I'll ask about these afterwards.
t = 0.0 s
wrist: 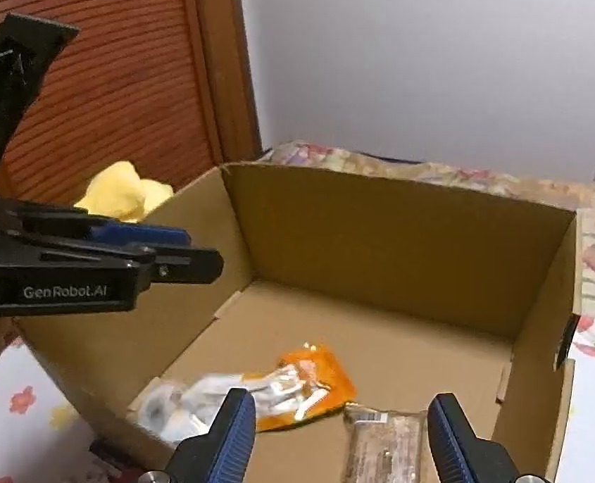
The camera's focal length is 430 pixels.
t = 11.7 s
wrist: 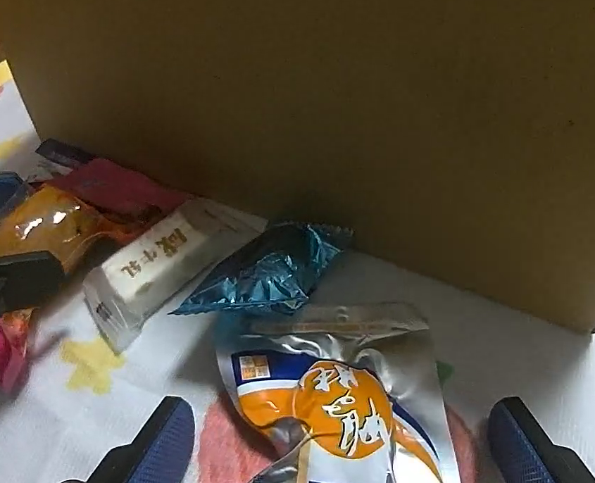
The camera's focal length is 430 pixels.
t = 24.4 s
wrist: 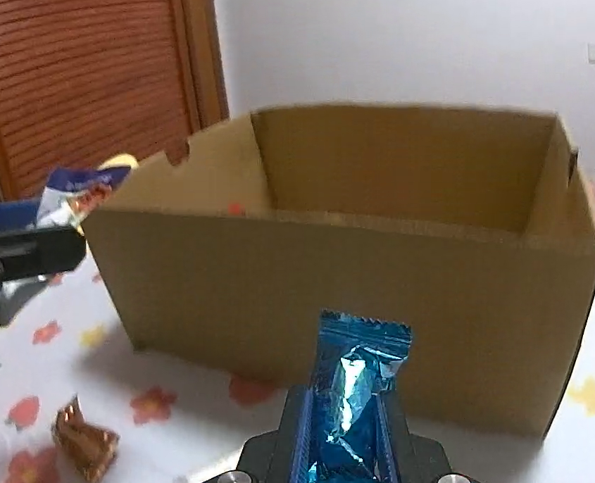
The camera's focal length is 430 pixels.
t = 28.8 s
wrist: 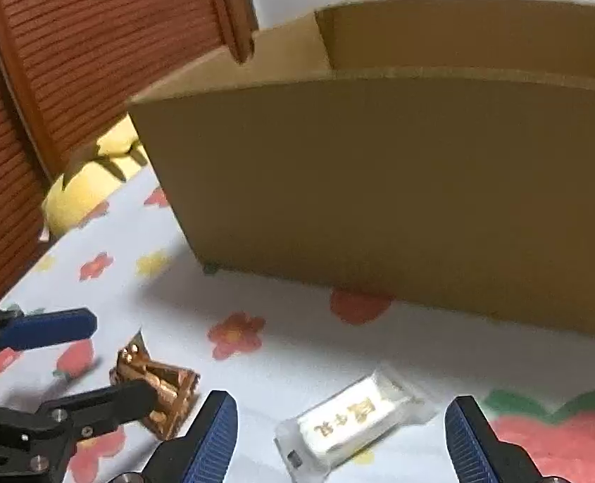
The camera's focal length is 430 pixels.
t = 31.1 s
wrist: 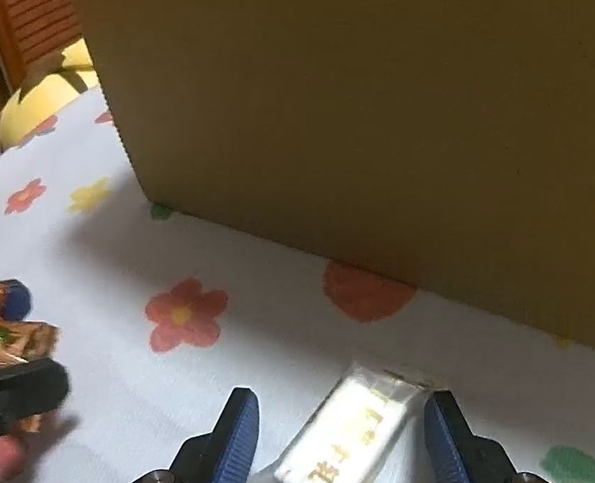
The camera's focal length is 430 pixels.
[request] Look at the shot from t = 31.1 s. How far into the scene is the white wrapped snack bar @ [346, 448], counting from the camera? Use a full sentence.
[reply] By my estimate, the white wrapped snack bar @ [346, 448] is 10.9 centimeters from the camera.
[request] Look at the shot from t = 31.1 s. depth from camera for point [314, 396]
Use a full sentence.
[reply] Point [314, 396] lies at roughly 13.2 centimeters from the camera.
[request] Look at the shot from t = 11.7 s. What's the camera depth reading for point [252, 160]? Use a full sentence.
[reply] The z-distance from the camera to point [252, 160] is 15.7 centimeters.
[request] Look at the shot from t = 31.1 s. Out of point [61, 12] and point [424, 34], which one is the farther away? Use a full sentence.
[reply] Of point [61, 12] and point [424, 34], the more distant from the viewpoint is point [61, 12].
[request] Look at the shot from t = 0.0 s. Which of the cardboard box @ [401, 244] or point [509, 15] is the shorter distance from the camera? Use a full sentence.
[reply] Of the cardboard box @ [401, 244] and point [509, 15], the camera is closer to the cardboard box @ [401, 244].
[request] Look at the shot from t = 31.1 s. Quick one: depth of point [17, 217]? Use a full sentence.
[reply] Point [17, 217] has a depth from the camera of 23.6 centimeters.
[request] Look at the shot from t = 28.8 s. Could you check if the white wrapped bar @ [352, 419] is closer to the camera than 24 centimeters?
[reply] yes
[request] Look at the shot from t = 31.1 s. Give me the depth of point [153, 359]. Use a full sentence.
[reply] Seen from the camera, point [153, 359] lies at a depth of 15.0 centimeters.
